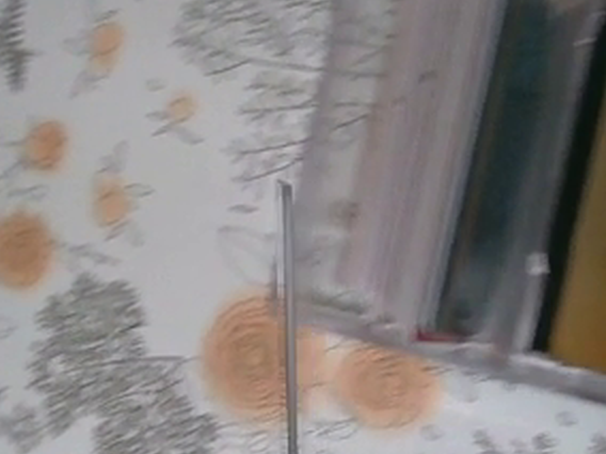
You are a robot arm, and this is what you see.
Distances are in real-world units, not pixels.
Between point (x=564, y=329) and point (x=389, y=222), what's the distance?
Approximately 43 mm.

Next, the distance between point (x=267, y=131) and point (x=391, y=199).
The distance is about 101 mm.

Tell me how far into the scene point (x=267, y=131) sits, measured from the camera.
Looks like 272 mm.

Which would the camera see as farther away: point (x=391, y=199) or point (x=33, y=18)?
Probably point (x=33, y=18).

